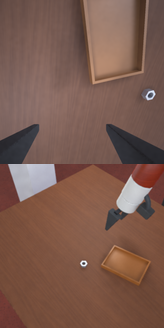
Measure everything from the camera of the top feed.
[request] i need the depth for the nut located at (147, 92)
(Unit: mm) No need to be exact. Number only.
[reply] 187
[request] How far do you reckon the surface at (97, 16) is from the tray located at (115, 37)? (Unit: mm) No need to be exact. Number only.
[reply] 40
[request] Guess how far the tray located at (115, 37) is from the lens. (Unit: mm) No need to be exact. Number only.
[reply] 146
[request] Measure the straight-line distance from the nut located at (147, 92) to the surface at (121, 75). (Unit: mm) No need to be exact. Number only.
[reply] 74
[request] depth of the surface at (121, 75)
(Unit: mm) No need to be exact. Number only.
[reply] 157
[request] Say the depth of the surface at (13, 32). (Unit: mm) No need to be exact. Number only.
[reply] 113
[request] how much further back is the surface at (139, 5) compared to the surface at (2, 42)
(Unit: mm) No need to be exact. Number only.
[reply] 29
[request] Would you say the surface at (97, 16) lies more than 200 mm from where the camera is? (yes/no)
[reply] No
